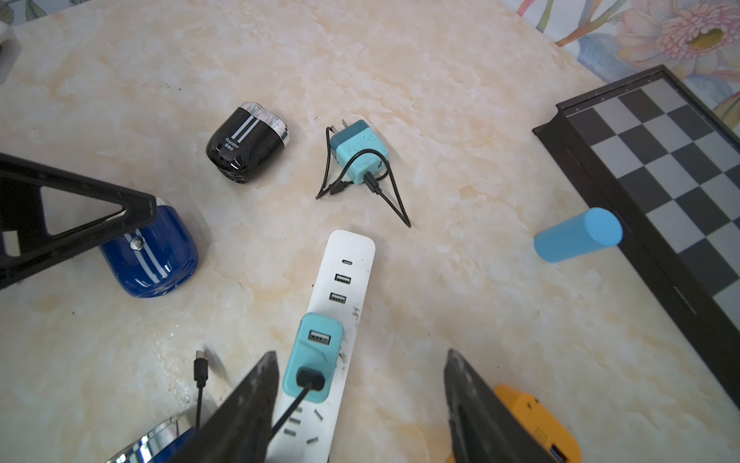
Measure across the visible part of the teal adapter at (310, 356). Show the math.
True size ≈ 2.6 cm
Edges: (291, 351), (336, 364)
Apparent size = √((336 − 291)² + (364 − 351)²) = 47 px
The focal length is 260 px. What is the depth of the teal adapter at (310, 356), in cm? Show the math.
Depth = focal length × true size ÷ apparent size = 260 × 2.6 ÷ 47 = 14.4 cm
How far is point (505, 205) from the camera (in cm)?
26.8
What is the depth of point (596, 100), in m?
0.273
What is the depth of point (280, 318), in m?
0.215
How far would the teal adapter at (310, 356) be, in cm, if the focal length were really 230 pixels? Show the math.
Depth = focal length × true size ÷ apparent size = 230 × 2.6 ÷ 47 = 12.7 cm
